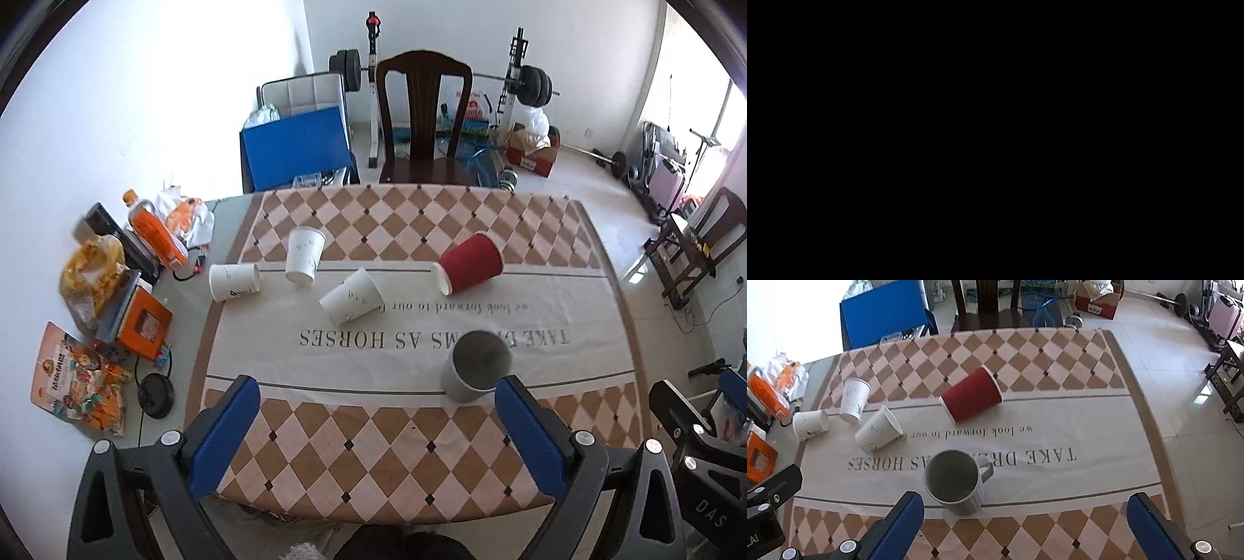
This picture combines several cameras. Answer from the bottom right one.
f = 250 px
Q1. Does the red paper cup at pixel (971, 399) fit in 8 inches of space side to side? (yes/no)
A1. yes

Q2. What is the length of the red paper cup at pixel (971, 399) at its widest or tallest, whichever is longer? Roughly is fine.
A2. It's 4 inches long.

